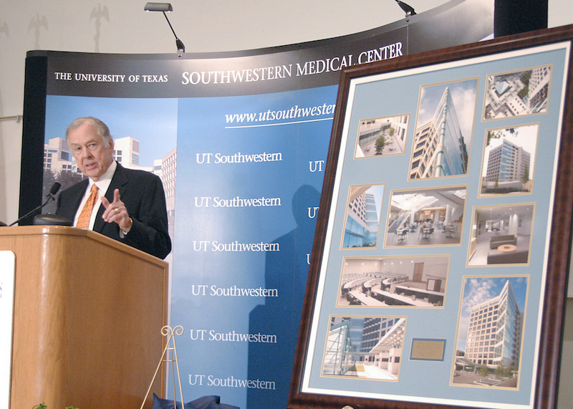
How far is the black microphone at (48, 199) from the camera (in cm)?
247.3
